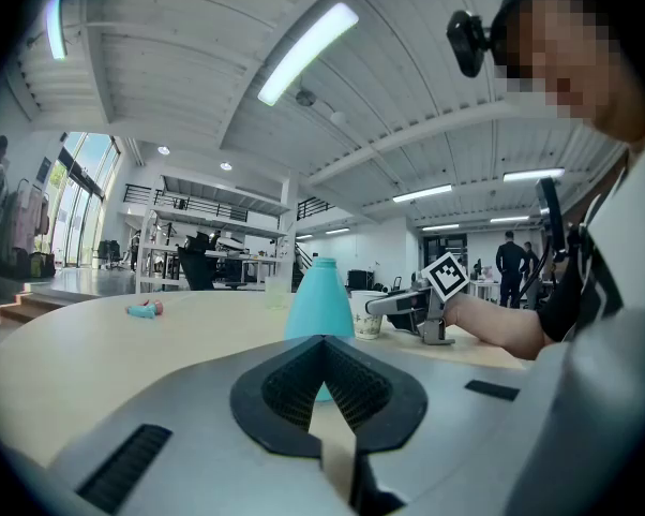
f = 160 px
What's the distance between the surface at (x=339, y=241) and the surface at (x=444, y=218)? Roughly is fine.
13 ft.
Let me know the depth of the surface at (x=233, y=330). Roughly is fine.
1 ft.
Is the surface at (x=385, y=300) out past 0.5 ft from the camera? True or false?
True.
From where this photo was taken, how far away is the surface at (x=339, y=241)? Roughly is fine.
20 ft.
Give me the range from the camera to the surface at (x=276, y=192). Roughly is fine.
23 ft.
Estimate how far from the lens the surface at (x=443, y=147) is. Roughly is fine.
6 ft.
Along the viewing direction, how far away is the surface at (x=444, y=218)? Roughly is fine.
15 ft.
